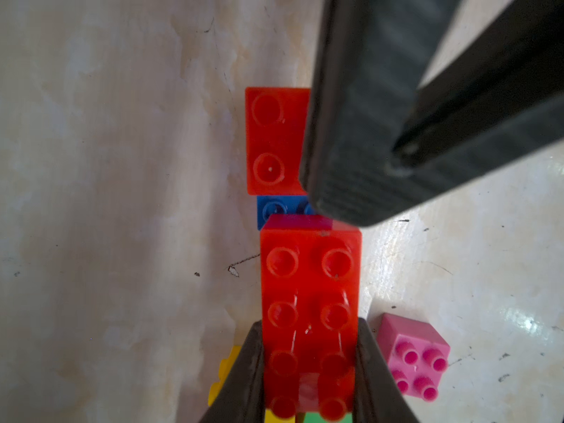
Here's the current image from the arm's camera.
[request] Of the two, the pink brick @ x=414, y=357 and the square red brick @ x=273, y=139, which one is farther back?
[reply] Of the pink brick @ x=414, y=357 and the square red brick @ x=273, y=139, the camera is farther from the pink brick.
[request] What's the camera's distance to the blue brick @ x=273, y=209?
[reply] The depth at the blue brick @ x=273, y=209 is 91 mm.
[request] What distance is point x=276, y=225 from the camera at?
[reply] Relative to the camera, point x=276, y=225 sits at a depth of 76 mm.
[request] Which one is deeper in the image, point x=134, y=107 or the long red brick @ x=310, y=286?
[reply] Checking the long red brick @ x=310, y=286 against point x=134, y=107, the farther from the camera turns out to be point x=134, y=107.
